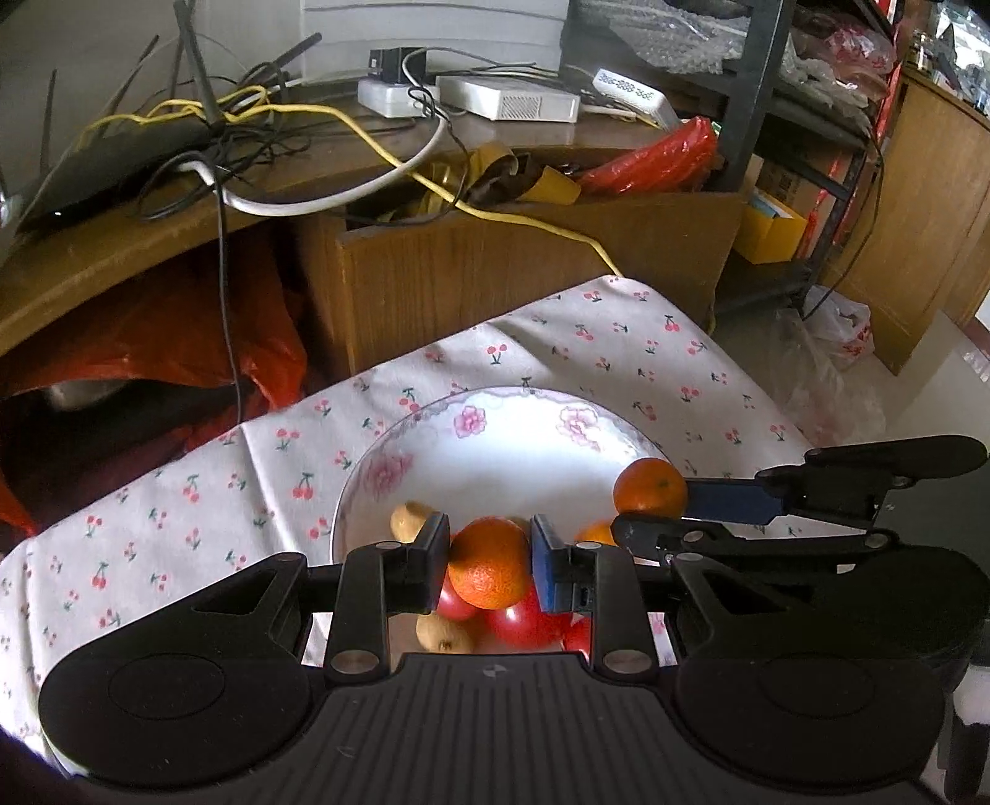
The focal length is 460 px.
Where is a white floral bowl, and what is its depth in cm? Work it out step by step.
Pixel: (495, 428)
Endpoints: (347, 481), (661, 452)
Size in the image = sqrt((661 - 347)**2 + (481 - 452)**2) = 315 px
Real size ~ 16.3 cm
Depth = focal length * real size / size in the image = 460 * 16.3 / 315 = 23.8 cm
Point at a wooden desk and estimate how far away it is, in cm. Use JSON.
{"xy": [155, 230], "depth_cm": 20.1}
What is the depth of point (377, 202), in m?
0.282
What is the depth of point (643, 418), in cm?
29.6
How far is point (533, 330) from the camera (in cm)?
33.5
